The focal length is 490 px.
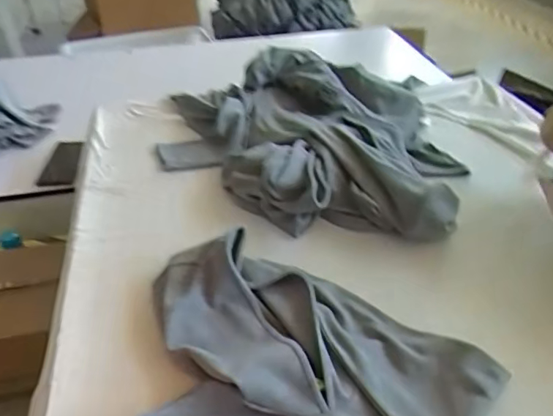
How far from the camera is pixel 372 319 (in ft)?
1.930

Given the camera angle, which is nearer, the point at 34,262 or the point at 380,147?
the point at 380,147

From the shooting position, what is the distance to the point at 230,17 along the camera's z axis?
8.219 ft

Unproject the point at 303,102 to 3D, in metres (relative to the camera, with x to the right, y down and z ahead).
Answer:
(0.052, -0.208, 0.972)

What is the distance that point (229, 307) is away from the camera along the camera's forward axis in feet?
1.917

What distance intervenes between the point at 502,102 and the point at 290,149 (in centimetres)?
59.1

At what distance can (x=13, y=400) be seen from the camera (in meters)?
1.282

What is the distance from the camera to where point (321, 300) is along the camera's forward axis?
23.86 inches

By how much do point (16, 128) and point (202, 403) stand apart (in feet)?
2.881

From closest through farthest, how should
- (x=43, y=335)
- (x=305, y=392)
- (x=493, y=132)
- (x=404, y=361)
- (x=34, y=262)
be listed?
(x=305, y=392) < (x=404, y=361) < (x=493, y=132) < (x=43, y=335) < (x=34, y=262)

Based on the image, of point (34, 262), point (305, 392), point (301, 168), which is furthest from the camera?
point (34, 262)

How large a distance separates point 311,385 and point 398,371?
4.11 inches

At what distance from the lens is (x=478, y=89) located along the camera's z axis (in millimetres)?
1112

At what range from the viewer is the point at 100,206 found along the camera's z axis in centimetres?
76.8

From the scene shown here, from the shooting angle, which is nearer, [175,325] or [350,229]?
[175,325]

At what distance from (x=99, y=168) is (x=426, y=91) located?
2.458 ft

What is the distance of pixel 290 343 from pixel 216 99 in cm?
63.3

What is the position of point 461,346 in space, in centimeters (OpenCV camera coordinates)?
(20.2, 15.1, 54.2)

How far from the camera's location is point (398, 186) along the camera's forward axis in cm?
69.7

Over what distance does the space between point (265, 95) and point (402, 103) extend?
28.1cm

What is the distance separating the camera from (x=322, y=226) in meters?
0.764

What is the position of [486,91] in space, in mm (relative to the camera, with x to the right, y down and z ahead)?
(473, -261, 1113)
